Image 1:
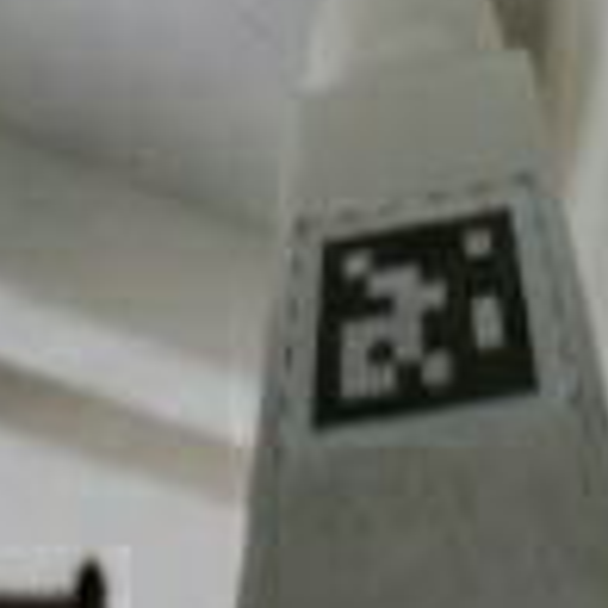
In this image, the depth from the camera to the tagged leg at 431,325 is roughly 90 millimeters.
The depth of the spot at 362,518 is 78 millimeters.
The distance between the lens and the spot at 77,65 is 151 millimeters.
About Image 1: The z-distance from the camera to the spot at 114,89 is 153 millimeters.
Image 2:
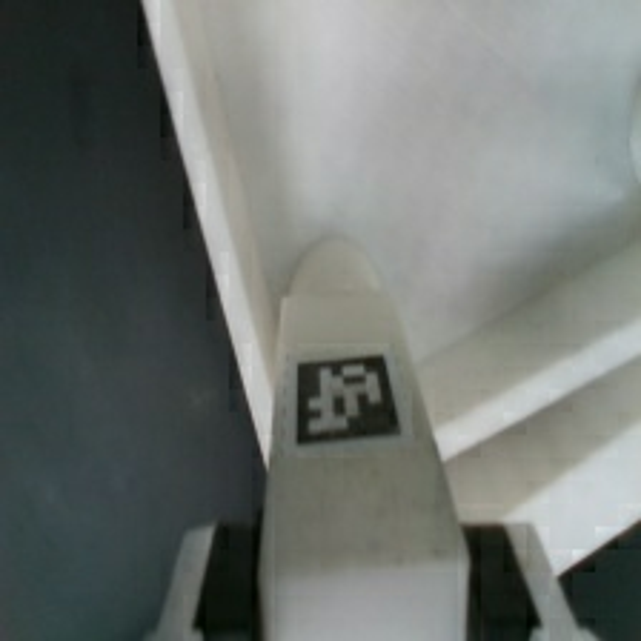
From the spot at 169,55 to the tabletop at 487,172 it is 98 millimeters.
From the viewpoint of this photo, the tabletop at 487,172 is 147 millimeters away.
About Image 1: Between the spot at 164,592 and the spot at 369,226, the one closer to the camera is the spot at 369,226.
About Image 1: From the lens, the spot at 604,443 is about 78 millimeters away.
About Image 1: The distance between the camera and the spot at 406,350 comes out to 89 millimeters.
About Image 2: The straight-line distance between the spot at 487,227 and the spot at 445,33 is 39 millimeters.
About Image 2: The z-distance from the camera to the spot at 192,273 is 152 millimeters.
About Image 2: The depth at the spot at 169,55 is 114 millimeters.
